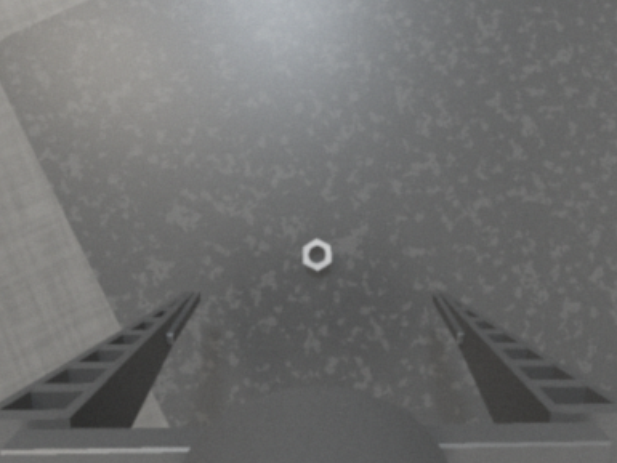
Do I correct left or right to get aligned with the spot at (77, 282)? Left
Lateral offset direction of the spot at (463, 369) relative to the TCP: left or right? Right
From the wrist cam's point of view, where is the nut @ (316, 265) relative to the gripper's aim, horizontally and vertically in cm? Left 0.1 cm, then up 0.5 cm
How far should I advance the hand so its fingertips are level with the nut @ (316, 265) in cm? 2.2 cm
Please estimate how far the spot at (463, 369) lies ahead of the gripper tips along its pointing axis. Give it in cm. 1.4 cm
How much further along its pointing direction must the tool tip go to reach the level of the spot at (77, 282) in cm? 2.5 cm
